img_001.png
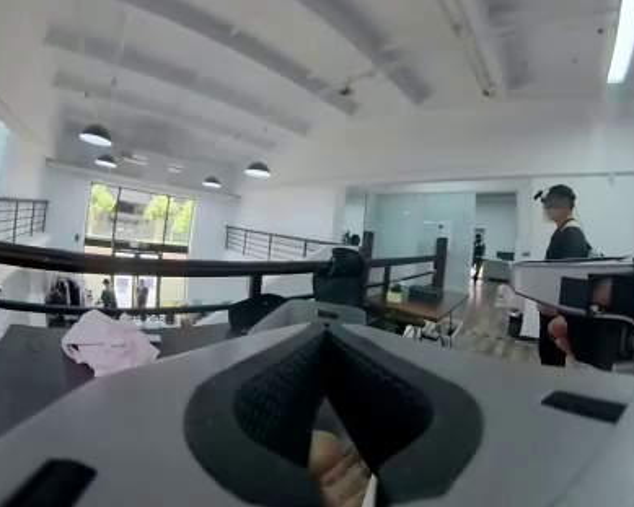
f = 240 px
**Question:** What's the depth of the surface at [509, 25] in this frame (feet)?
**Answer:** The camera is 4.6 feet from the surface at [509, 25].

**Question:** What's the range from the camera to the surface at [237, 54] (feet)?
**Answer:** Roughly 8.9 feet.

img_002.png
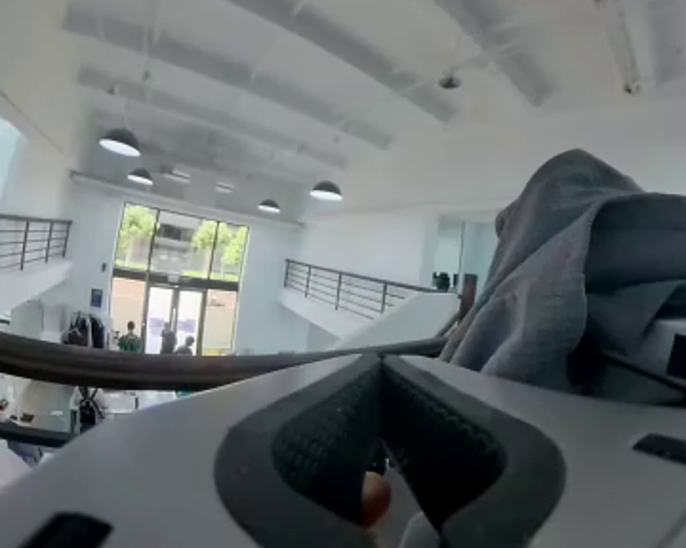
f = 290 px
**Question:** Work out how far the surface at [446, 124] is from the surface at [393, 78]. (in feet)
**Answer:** Roughly 4.2 feet.

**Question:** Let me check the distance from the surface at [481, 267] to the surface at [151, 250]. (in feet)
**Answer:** It comes to 23.3 feet.

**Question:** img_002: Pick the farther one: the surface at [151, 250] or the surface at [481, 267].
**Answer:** Probably the surface at [151, 250].

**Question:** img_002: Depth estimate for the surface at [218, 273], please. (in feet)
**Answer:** 21.7 feet from the camera.

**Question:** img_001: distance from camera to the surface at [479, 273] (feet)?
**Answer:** About 15.8 feet from the camera.

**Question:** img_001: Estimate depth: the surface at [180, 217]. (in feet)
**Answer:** I'd estimate 21.1 feet.

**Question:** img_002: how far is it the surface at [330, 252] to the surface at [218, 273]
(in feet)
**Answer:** Close to 8.9 feet.

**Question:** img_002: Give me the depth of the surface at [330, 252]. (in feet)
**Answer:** Approximately 20.4 feet.

